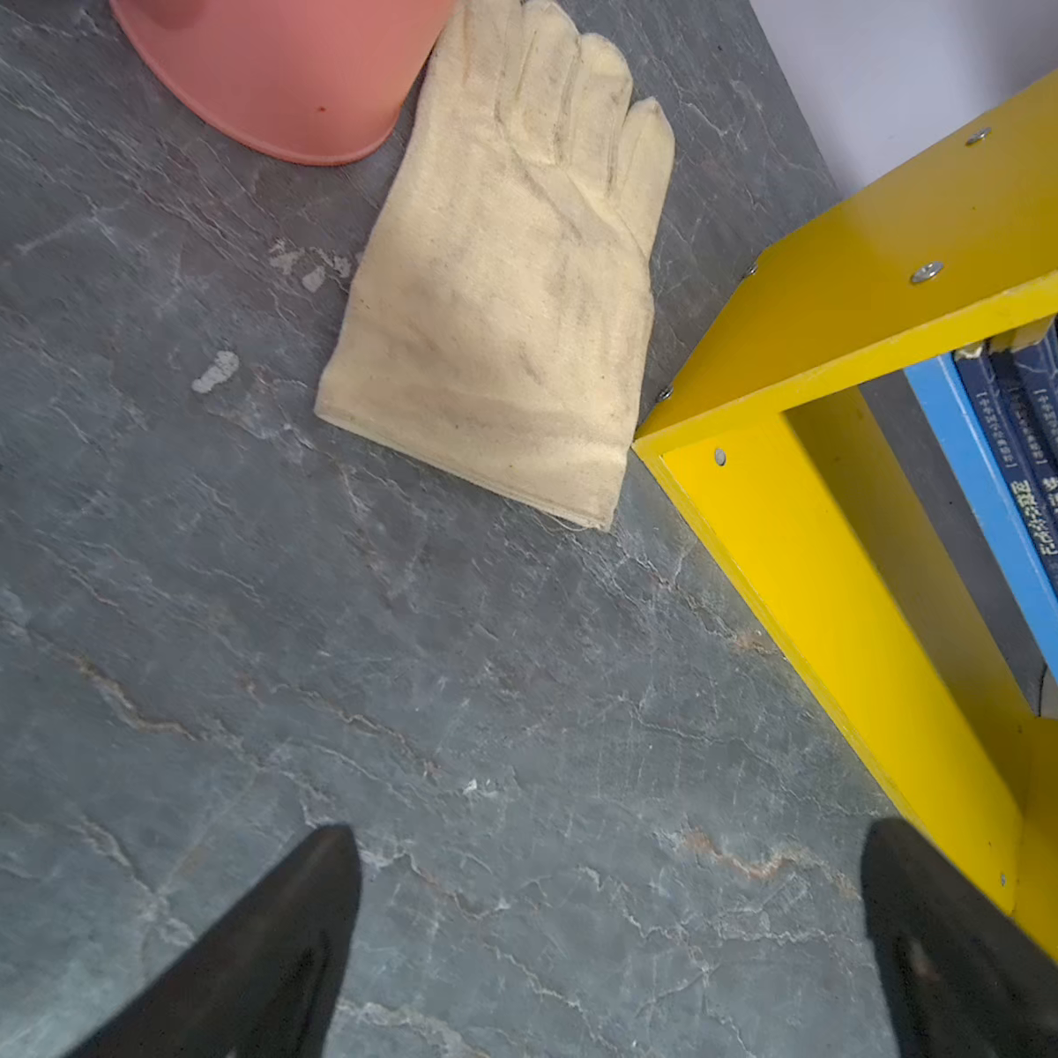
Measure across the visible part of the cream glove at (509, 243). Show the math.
Real span ≈ 13.3 cm
Endpoints: (385, 203), (650, 289)
Span in pixels = √((650 - 385)² + (289 - 203)²) = 279 px
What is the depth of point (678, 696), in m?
0.299
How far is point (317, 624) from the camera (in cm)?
19.9
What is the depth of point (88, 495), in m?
0.168
